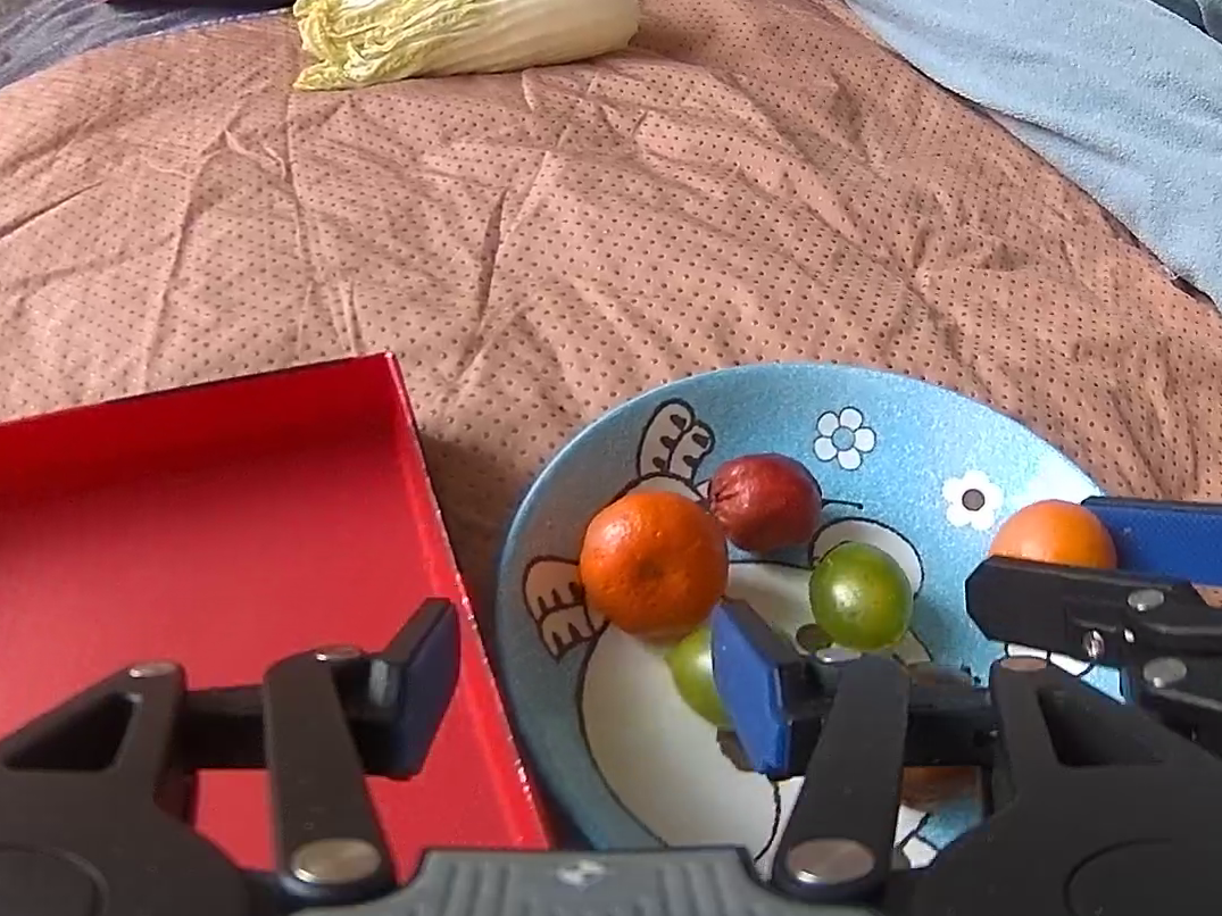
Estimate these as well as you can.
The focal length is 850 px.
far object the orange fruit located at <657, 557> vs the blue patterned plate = blue patterned plate
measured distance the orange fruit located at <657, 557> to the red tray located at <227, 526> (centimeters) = 13.4
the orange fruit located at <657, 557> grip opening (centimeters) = 4.0
